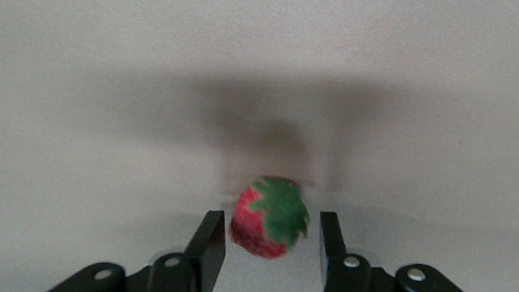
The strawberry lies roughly 3.0 centimetres from the fingertips.
